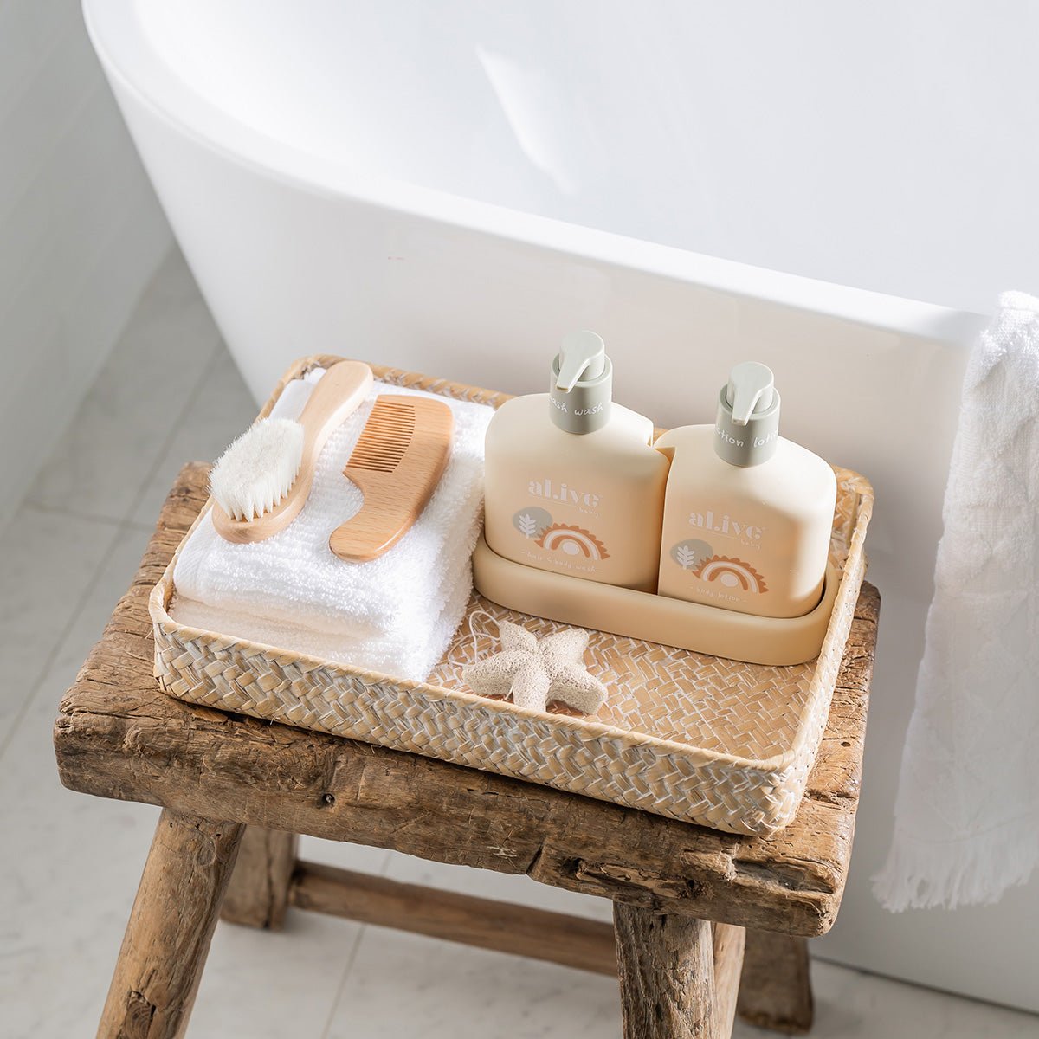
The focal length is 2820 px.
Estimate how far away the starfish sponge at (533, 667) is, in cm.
141.3
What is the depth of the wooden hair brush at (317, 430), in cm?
143.0
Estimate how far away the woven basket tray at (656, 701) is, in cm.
140.2
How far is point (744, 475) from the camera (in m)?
1.394
